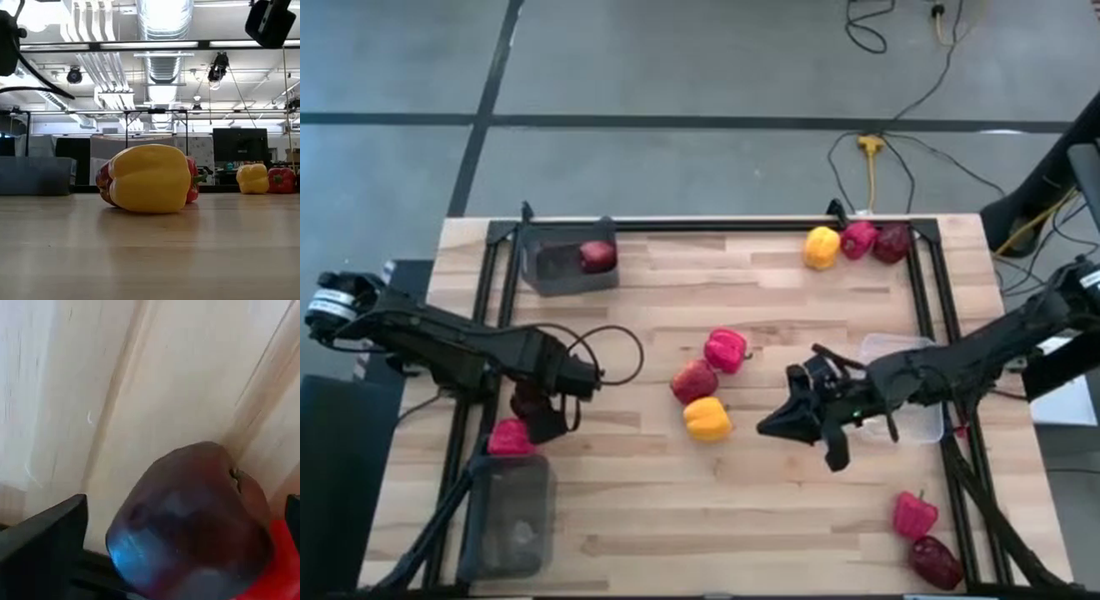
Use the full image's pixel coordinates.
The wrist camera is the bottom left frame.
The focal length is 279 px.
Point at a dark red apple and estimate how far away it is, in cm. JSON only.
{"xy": [188, 525], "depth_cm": 10.4}
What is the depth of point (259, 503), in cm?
12.2
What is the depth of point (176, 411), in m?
0.136
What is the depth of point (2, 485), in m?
0.169
